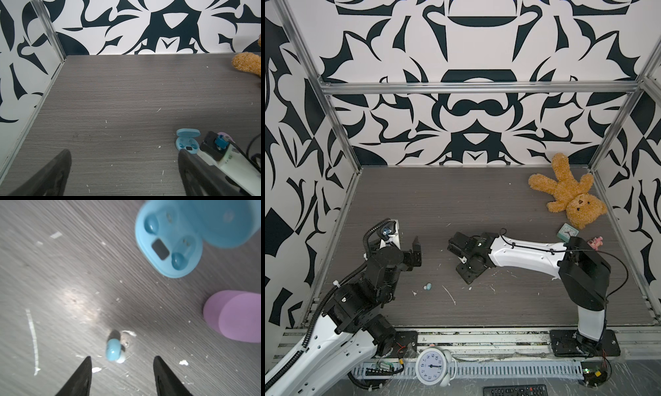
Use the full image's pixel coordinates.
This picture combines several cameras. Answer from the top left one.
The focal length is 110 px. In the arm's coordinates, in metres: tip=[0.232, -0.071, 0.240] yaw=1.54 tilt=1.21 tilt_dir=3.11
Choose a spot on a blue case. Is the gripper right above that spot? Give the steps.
Blue case: at (187, 142)
Going straight down, the gripper lands at: (122, 185)
Offset right in the image ≈ 0.176 m
Offset up in the image ≈ 0.084 m
Image right, in the arm's axes = (cos(yaw), sin(yaw)) = (cos(1.54), sin(1.54)) = (0.031, 1.000)
Image up, in the arm's axes = (-sin(yaw), cos(yaw)) = (-1.000, 0.031)
Move = offset right · image right + offset up · image up = 0.176 · (0.031, 1.000) + 0.084 · (-1.000, 0.031) = (-0.079, 0.179) m
Goal = tip + move = (0.232, -0.071) + (-0.079, 0.179) = (0.153, 0.108) m
Length of the move = √((-0.079)² + 0.179²) = 0.196 m
Lined up (within 0.02 m)? 0.196 ≥ 0.02, so no
